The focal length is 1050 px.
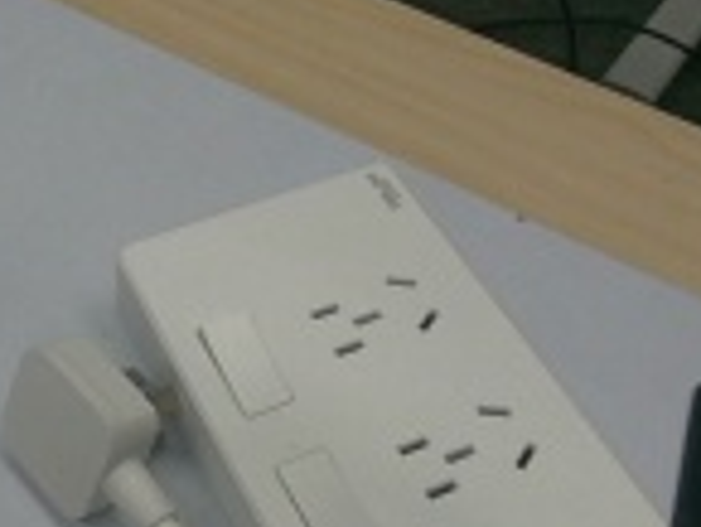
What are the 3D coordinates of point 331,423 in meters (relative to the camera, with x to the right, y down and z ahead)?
(-0.005, 0.039, 0.254)

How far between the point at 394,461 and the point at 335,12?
23.0cm

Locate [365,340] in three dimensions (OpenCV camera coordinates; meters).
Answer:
(0.003, 0.020, 0.272)

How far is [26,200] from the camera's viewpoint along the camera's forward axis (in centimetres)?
31.9

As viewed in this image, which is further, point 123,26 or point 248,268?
point 123,26

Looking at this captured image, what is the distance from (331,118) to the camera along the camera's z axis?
389 mm

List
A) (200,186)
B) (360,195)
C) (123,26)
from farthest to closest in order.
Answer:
1. (123,26)
2. (200,186)
3. (360,195)

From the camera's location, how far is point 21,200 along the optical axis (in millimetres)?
319

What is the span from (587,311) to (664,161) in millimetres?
101

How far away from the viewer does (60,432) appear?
24.3 centimetres

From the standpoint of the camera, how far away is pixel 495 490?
24.9cm

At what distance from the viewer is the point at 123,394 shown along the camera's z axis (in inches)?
9.53

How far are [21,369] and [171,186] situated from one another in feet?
0.332

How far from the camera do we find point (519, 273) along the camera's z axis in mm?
327

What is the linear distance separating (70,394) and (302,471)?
0.187 feet

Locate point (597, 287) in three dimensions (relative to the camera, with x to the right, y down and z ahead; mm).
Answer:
(70, 8, 328)

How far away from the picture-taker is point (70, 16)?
37.7 cm

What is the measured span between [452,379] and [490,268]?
2.64 inches

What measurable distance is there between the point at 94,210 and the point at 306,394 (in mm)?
104

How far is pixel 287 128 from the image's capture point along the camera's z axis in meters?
0.356

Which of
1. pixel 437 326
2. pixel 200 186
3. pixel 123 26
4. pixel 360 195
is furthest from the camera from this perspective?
pixel 123 26

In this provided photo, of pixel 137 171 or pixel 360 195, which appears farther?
pixel 137 171
